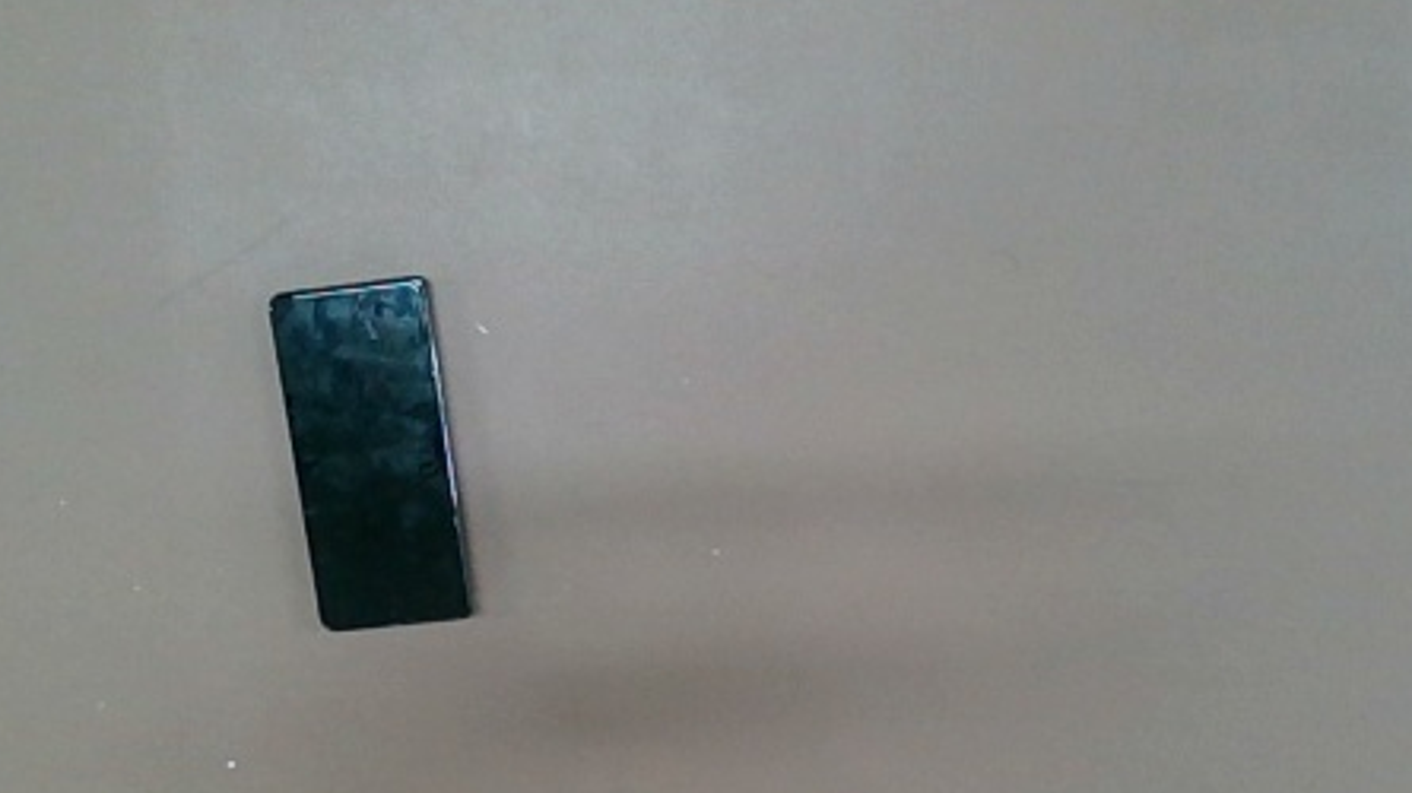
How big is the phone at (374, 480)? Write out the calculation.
Actual span ≈ 15.7 cm
Endpoints: (347, 287), (394, 623)
Span in pixels = √((394 − 347)² + (623 − 287)²) = 339 px
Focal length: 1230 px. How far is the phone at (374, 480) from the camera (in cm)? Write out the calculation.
Depth = focal length × actual span / span in pixels = 1230 × 15.7 / 339 = 57.0 cm
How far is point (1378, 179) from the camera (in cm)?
53.9
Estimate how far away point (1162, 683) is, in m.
0.59
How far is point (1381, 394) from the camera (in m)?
0.56
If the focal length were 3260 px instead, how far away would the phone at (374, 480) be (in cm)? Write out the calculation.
Depth = focal length × actual span / span in pixels = 3260 × 15.7 / 339 = 151.0 cm
